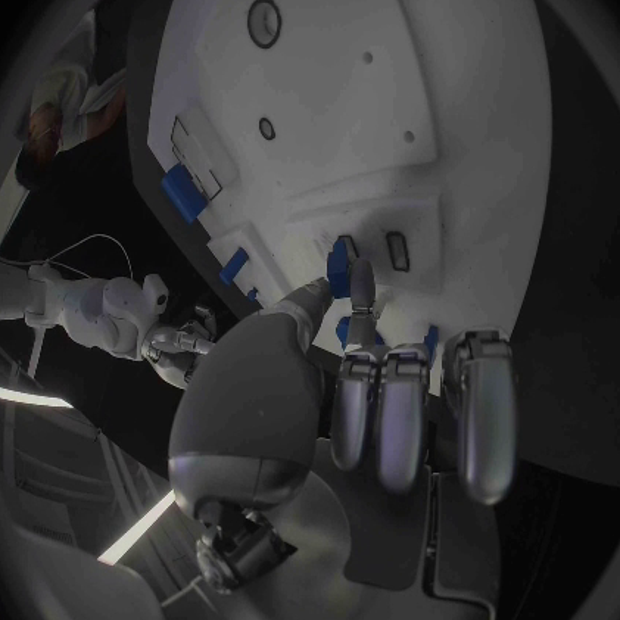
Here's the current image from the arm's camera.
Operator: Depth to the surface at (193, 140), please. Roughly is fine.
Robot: Roughly 13 cm from the viewpoint.
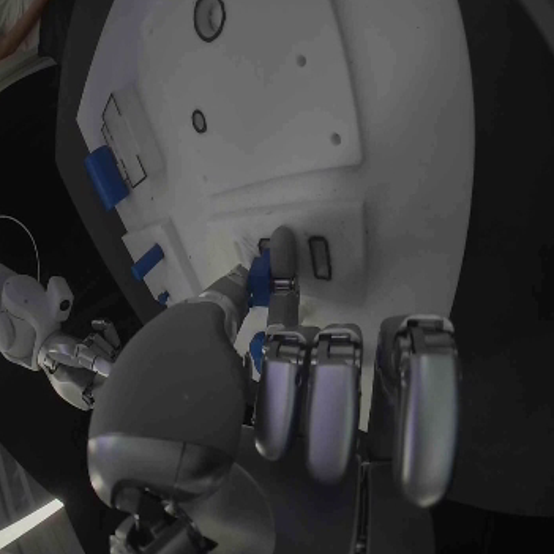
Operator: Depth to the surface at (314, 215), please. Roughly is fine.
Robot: Roughly 11 cm from the viewpoint.
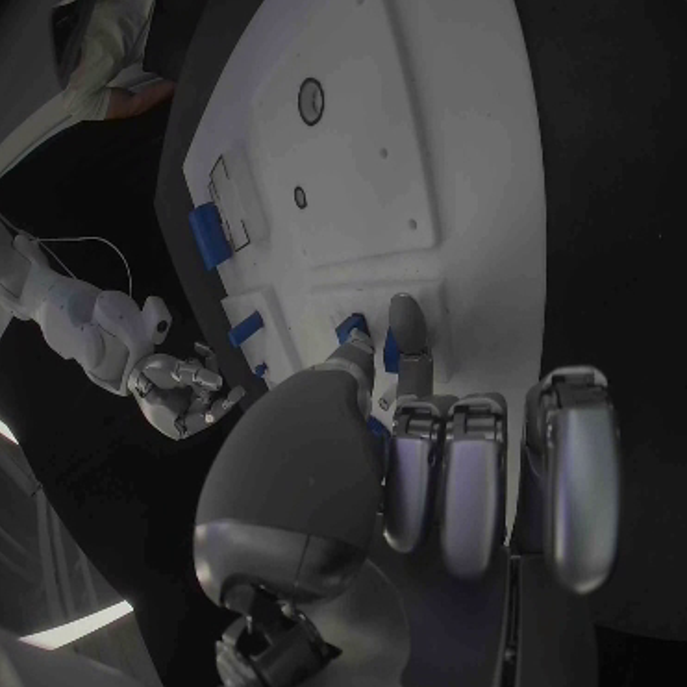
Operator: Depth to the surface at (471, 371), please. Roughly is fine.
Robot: Roughly 14 cm from the viewpoint.
